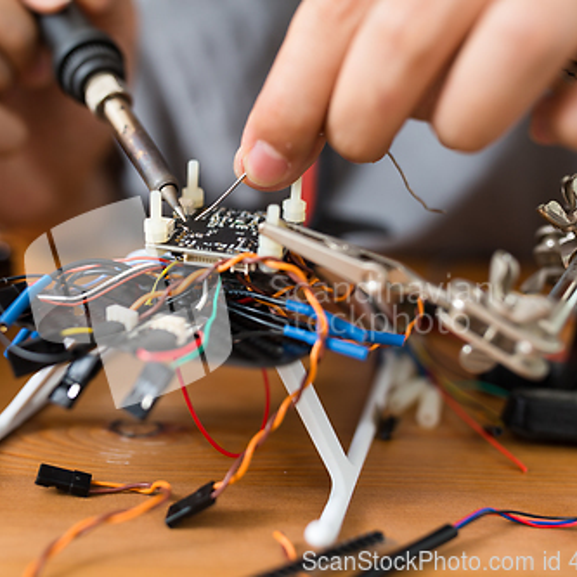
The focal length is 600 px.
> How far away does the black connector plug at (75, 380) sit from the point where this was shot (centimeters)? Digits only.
22.3
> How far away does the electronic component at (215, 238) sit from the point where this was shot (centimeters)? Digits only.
20.3
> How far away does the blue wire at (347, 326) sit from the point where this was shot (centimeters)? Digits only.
18.6
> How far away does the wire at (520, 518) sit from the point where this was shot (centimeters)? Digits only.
18.6
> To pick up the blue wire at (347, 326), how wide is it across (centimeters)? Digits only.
0.5
